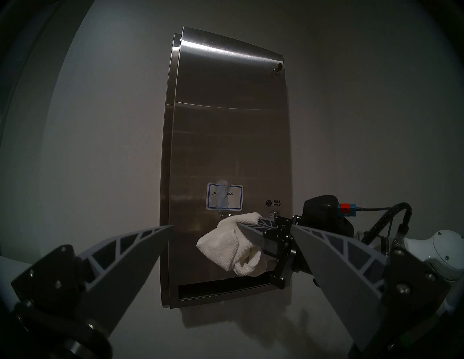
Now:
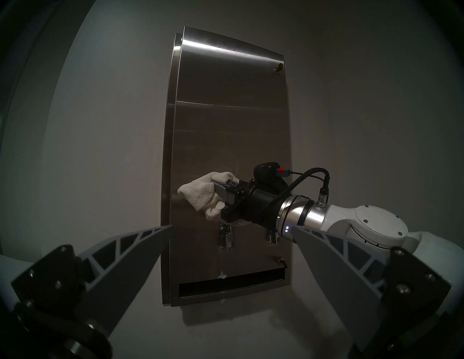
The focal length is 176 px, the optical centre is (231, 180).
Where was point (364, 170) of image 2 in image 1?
[364, 170]
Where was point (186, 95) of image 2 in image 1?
[185, 96]
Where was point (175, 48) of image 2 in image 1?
[174, 48]
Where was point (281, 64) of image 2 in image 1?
[281, 64]
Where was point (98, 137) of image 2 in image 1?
[97, 139]
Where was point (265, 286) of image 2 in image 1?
[265, 287]
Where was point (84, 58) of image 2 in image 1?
[83, 59]
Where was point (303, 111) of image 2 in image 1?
[302, 111]
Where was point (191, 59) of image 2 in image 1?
[190, 59]
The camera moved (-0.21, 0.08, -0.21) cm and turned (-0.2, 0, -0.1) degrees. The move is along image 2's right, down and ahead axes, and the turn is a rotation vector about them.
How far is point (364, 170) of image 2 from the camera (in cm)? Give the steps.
Match in image 1: (364, 170)
Lens distortion: too large to triangulate
Depth ~ 54.1 cm
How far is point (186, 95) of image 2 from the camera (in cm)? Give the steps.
Match in image 1: (185, 96)
Lens distortion: small
With the camera's turn undone = (185, 96) rotated by (0.2, 0, 0.1) degrees = (185, 95)
Shift in x = 185 - 186 = -1 px, too small to triangulate
Depth ~ 38.9 cm
